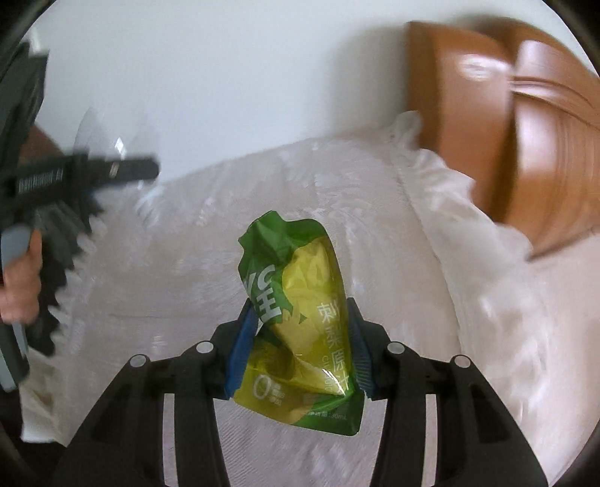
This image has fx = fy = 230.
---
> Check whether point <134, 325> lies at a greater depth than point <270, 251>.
Yep
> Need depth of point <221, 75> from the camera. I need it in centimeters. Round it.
Point <221, 75> sits about 26 cm away.
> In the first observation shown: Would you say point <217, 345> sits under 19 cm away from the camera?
Yep
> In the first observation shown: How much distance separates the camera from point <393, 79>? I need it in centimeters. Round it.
The depth is 26 cm.
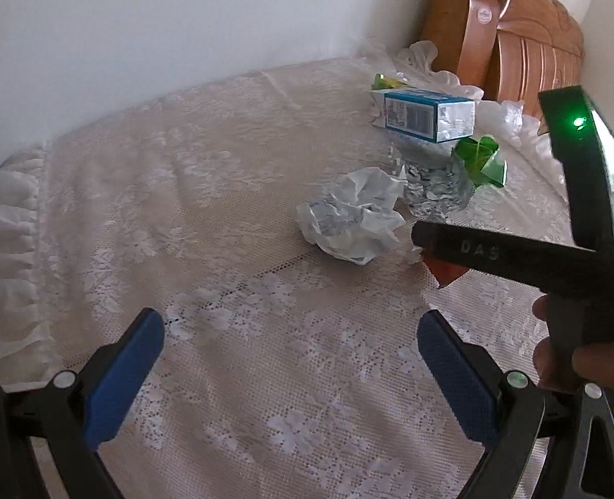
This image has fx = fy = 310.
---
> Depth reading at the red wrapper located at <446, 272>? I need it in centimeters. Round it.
Around 22 cm.
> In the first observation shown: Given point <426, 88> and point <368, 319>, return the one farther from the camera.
Point <426, 88>, it's more distant.
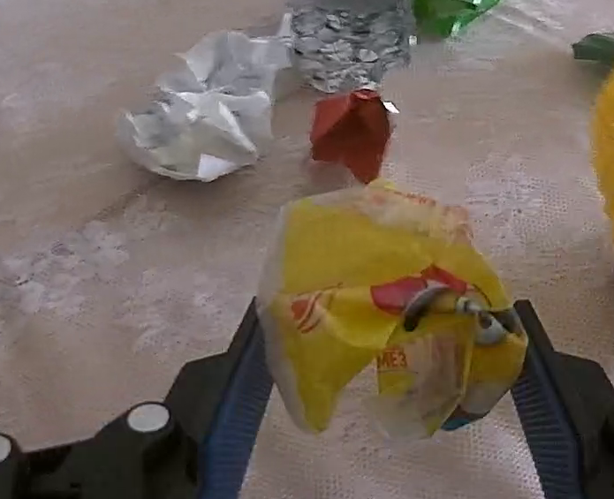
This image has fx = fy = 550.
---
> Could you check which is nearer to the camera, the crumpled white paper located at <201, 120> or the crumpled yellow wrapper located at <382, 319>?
The crumpled yellow wrapper is closest.
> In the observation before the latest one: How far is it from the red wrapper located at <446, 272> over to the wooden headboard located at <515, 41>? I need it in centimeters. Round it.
Around 66 cm.
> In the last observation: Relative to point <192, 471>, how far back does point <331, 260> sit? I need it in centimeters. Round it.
Around 2 cm deeper.
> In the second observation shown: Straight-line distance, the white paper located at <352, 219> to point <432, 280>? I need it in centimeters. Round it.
That's roughly 9 cm.
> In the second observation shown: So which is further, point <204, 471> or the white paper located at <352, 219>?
The white paper located at <352, 219> is the more distant one.
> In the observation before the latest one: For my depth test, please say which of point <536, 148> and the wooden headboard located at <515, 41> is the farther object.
The farther one is the wooden headboard located at <515, 41>.
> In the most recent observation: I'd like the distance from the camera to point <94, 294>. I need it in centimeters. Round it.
Point <94, 294> sits about 23 cm away.
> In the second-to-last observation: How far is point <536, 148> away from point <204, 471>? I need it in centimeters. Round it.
52 cm
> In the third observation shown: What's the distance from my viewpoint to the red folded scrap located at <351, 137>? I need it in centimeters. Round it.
The red folded scrap located at <351, 137> sits about 25 cm away.
